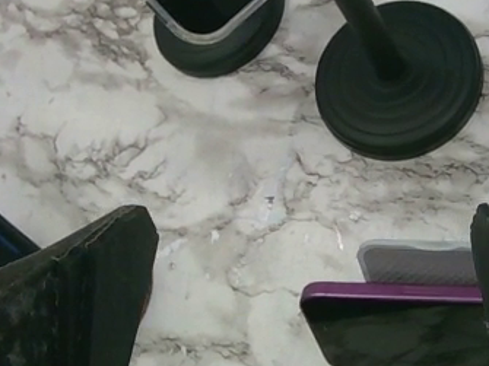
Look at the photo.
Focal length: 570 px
Question: The distance from the gripper fingertips to the phone at 416,331 is what, in mm? No need to be exact. Number only.
Answer: 118

Question: How far is the low round stand at 400,75 from me, looking through this camera, in mm? No need to be exact. Number only.
Answer: 368

Question: Left/right offset of the low round stand at 400,75 with respect to the end effector, in mm? No need to be exact. Number only. Use signs: + is right.
Answer: 51

